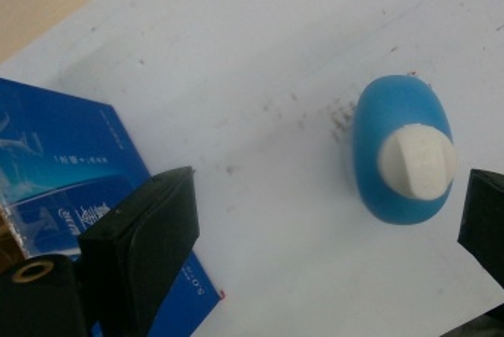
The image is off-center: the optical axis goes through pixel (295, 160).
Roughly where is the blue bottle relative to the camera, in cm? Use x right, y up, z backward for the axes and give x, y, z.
(4.5, 0.6, -13.6)

